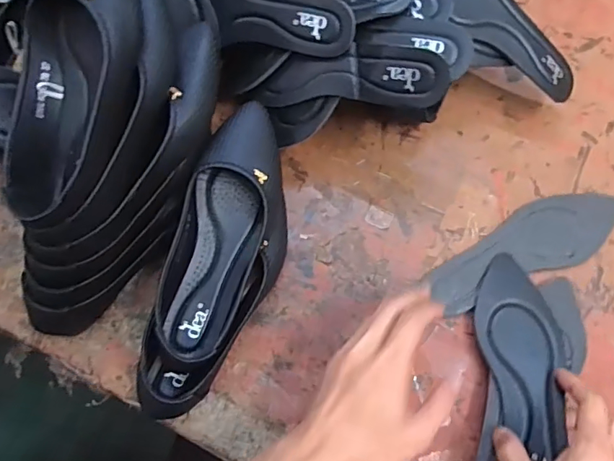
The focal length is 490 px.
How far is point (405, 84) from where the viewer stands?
0.43 m

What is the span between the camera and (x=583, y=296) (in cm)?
50.2

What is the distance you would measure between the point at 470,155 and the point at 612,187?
161mm

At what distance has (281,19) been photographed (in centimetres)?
46.1

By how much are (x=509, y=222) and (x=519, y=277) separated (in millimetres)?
62

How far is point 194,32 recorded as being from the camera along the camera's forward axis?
439mm

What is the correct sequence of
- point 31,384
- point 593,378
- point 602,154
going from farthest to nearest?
point 31,384 → point 602,154 → point 593,378

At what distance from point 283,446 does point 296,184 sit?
0.890 ft

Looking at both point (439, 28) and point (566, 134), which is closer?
point (439, 28)

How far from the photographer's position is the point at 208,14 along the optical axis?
1.559 feet

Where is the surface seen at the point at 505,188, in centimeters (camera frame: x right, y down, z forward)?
(21.7, -4.6, 53.7)

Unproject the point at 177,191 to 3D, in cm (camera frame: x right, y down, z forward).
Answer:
(-12.0, -3.6, 45.8)

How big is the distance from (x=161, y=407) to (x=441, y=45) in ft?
1.31

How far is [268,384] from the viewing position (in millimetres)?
468

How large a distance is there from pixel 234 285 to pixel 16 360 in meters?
0.93

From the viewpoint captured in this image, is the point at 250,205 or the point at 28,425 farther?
the point at 28,425

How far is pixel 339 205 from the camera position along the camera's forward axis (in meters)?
0.53

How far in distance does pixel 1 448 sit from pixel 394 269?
3.604 feet

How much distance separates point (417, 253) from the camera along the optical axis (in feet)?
1.68

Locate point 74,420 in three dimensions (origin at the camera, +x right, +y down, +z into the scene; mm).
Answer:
(-570, 467, 1214)

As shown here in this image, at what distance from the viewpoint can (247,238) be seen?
469 millimetres

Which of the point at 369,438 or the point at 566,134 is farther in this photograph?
the point at 566,134

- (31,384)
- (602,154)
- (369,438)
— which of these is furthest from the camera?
(31,384)
